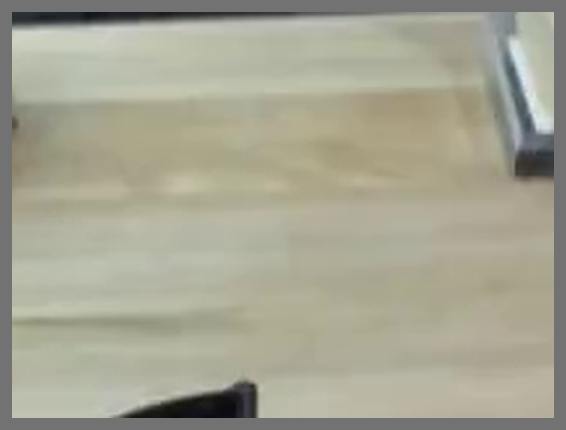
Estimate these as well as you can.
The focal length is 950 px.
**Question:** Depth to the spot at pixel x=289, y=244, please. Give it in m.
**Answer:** 0.523m.

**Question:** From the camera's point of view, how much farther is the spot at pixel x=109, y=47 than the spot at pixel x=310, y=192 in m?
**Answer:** 0.089m.

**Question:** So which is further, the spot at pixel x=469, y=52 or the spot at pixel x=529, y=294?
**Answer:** The spot at pixel x=469, y=52.

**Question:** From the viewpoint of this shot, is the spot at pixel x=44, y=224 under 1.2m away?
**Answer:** Yes.

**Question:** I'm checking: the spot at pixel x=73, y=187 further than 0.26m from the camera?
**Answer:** Yes.

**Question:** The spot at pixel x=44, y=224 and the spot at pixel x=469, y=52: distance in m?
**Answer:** 0.289m.

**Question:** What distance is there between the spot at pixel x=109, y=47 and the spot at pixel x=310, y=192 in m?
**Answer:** 0.185m.

